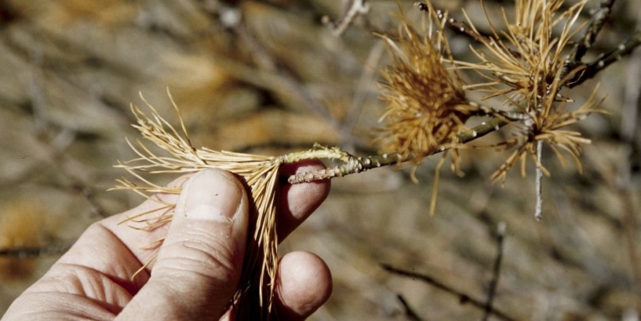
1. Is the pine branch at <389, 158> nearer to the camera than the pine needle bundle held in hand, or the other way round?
pine branch
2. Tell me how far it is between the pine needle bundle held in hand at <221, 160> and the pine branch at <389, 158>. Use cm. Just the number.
5.7
